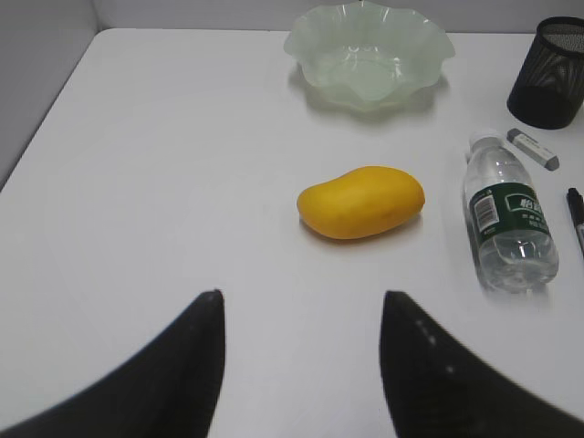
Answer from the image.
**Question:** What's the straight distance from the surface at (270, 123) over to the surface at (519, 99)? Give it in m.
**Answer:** approx. 0.30 meters

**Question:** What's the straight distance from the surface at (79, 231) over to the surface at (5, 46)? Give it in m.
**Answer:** approx. 0.22 meters

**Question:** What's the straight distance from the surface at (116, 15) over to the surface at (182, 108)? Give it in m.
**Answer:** approx. 0.23 meters

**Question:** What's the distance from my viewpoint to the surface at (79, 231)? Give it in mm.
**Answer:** approx. 434 millimeters

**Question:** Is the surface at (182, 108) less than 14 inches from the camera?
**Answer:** nope

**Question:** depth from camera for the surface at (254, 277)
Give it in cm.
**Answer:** approx. 40 centimeters

